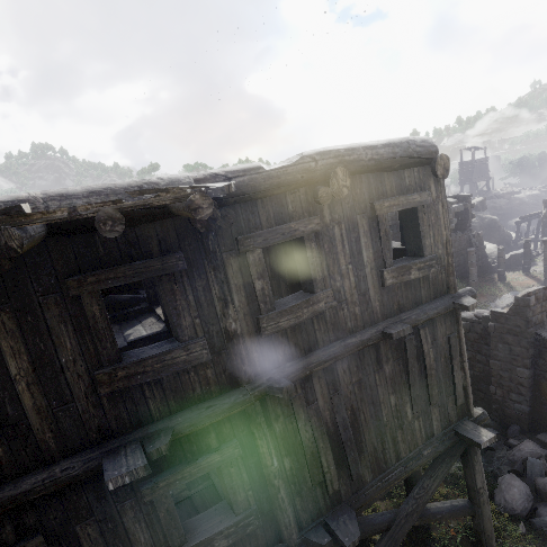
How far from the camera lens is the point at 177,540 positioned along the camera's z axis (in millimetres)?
4631

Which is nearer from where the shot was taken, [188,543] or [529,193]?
[188,543]

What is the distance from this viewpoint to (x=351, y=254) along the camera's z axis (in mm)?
5797

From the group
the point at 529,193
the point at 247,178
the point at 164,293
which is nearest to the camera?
the point at 164,293

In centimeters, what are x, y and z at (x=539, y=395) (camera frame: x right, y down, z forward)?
(893, 410, 1147)

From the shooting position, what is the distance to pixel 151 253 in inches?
178

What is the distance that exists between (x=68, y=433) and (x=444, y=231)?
6.66 metres

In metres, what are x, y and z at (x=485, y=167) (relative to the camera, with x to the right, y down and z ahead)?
(37.92, -18.77, 64.85)

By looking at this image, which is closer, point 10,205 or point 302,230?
point 10,205

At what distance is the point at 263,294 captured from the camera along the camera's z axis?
16.8 ft

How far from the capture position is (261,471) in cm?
520

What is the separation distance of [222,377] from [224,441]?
934 mm

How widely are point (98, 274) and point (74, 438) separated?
1945mm

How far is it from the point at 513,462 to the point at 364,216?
1063 centimetres

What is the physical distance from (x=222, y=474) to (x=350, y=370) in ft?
8.32

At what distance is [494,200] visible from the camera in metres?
57.8

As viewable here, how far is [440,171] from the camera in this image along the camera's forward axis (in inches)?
255

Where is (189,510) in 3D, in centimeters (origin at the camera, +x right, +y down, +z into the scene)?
(-159, 452, 655)

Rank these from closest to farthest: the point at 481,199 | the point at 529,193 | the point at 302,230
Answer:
the point at 302,230 → the point at 481,199 → the point at 529,193

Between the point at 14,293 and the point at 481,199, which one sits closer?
the point at 14,293

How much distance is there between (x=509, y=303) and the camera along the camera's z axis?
2489cm

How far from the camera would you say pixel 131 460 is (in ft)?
13.0

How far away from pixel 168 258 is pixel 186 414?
2041 millimetres
